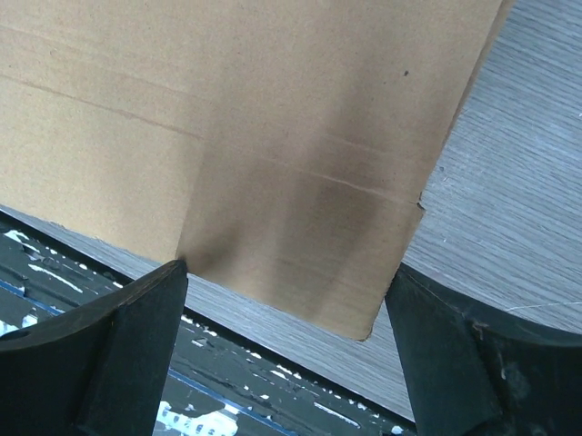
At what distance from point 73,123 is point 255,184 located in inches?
2.97

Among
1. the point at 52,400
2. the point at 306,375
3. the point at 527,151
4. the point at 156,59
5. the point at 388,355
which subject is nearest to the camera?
the point at 52,400

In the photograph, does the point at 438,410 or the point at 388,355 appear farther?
the point at 388,355

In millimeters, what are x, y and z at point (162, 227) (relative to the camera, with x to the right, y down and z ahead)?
(-48, 2, 138)

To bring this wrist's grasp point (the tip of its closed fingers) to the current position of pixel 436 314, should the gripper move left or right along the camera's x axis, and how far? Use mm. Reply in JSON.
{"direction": "right", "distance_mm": 42}

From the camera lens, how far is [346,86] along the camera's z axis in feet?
0.357

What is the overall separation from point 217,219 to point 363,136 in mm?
59

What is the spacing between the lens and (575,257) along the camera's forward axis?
188 millimetres

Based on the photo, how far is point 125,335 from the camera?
9.4 centimetres

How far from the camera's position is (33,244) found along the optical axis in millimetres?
276

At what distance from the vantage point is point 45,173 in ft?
0.472

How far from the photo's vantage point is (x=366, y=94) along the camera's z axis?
0.108m

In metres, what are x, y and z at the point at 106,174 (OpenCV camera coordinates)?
(-0.070, -0.019, 0.138)

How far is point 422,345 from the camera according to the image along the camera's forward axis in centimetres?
10.6

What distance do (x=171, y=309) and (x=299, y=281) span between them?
1.91 inches

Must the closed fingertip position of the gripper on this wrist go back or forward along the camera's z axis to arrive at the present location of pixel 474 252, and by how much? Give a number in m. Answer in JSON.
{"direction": "forward", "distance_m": 0.051}

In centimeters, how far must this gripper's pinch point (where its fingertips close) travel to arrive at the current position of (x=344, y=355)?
13.2

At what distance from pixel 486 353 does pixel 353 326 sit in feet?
0.218

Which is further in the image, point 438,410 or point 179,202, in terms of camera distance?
point 179,202

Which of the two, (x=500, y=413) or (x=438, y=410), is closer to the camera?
(x=500, y=413)

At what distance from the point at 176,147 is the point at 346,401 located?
228 mm

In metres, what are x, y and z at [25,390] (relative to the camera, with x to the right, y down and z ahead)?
(-0.044, 0.028, 0.060)

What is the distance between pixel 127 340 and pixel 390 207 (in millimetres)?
88

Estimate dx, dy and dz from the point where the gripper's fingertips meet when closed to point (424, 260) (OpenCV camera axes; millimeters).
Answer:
(83, 4, 59)

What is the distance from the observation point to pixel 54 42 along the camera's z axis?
126mm

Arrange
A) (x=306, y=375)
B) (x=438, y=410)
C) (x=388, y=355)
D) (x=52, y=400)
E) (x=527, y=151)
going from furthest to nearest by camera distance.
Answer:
1. (x=306, y=375)
2. (x=388, y=355)
3. (x=527, y=151)
4. (x=438, y=410)
5. (x=52, y=400)

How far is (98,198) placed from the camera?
143 millimetres
